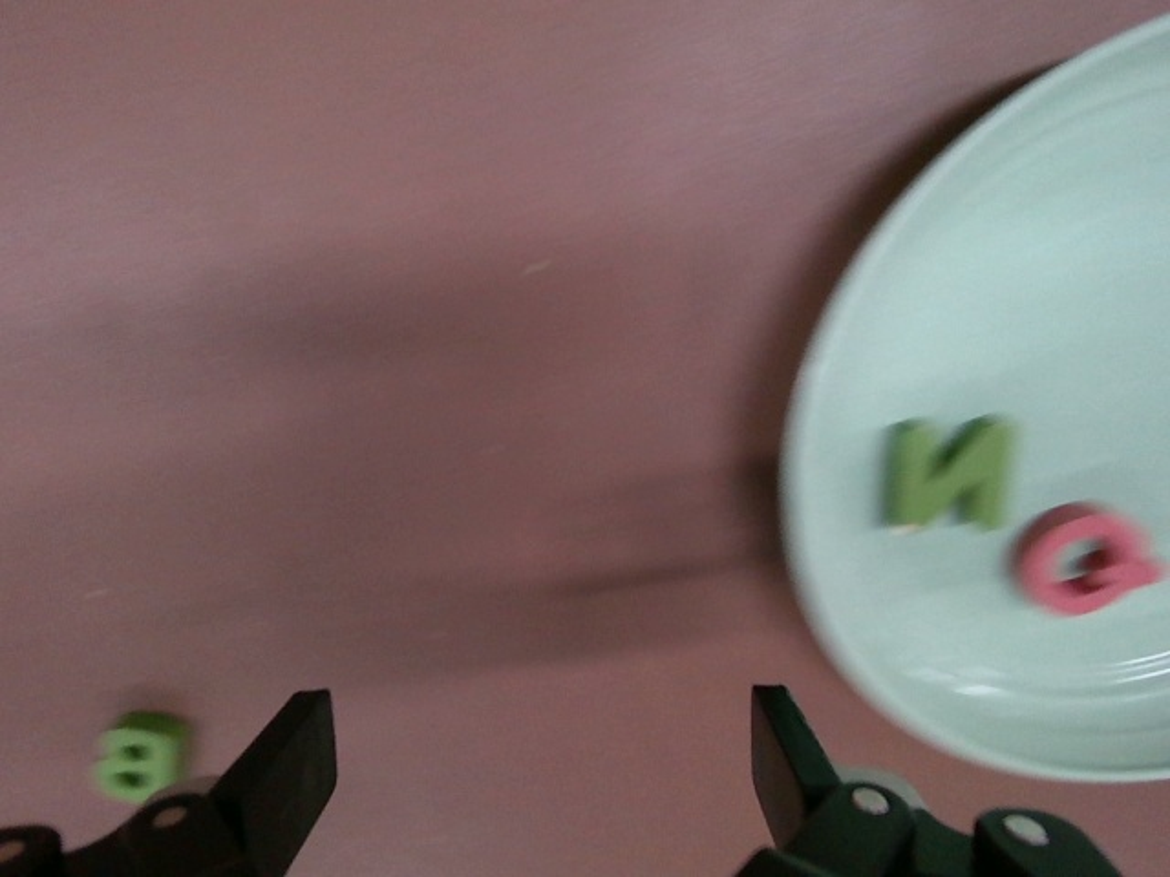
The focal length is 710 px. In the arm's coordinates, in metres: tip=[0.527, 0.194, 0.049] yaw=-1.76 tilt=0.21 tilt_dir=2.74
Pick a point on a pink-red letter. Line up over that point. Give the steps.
Pink-red letter: pixel (1086, 556)
Going straight down, the gripper lands at: (559, 583)
Error right in the picture ≈ 0.152 m
Error up in the picture ≈ 0.012 m
Picture right, in the arm's axes = (cos(yaw), sin(yaw)) = (cos(-1.76), sin(-1.76)) = (-0.188, -0.982)
Picture up, in the arm's axes = (-sin(yaw), cos(yaw)) = (0.982, -0.188)
Move = error right × picture right + error up × picture up = 0.152 × (-0.188, -0.982) + 0.012 × (0.982, -0.188) = (-0.017, -0.152) m
Target = tip + move = (0.527, 0.194) + (-0.017, -0.152) = (0.510, 0.042) m
Length of the move = √((-0.017)² + (-0.152)²) = 0.153 m
Lined up already (within 0.02 m)? 0.153 ≥ 0.02, so no
